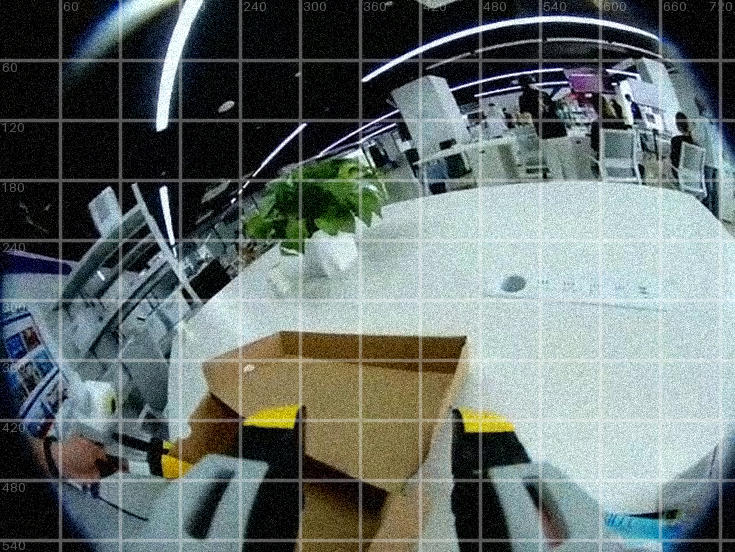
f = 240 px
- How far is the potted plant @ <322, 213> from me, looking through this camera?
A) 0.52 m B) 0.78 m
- A) 0.52 m
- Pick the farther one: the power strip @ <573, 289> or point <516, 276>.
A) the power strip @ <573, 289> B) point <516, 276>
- B) point <516, 276>
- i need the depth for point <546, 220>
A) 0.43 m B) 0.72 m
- A) 0.43 m
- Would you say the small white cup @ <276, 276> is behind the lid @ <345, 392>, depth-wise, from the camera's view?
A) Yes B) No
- A) Yes
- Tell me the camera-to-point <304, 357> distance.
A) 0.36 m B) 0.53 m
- A) 0.36 m
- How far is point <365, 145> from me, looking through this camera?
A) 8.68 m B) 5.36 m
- B) 5.36 m
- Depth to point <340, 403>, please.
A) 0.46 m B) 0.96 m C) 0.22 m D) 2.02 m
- C) 0.22 m
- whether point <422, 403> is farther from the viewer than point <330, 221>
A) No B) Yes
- A) No
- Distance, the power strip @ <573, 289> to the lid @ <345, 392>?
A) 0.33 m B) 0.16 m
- A) 0.33 m
